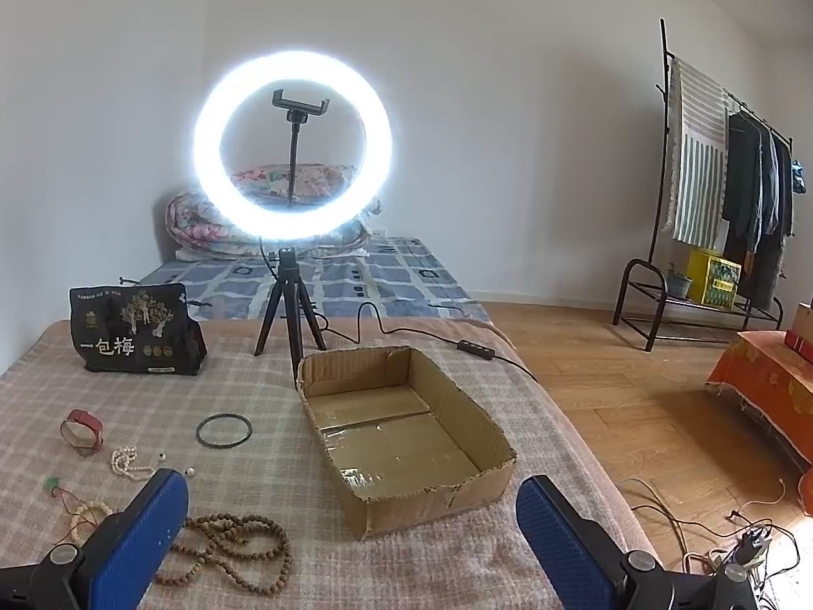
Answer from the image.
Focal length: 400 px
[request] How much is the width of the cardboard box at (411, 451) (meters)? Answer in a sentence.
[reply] The physical width of the cardboard box at (411, 451) comes out to 0.180m.
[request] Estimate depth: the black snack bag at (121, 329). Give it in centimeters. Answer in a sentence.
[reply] The z-distance from the camera to the black snack bag at (121, 329) is 56.9cm.
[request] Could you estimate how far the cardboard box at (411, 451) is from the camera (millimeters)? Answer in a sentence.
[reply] Measured from the camera, the cardboard box at (411, 451) is 443mm away.
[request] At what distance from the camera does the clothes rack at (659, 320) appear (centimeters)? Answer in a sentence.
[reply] In this image, the depth of the clothes rack at (659, 320) is roughly 141.2cm.
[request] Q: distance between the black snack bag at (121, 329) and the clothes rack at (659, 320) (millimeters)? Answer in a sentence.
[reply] The direct distance between the black snack bag at (121, 329) and the clothes rack at (659, 320) works out to 1989mm.
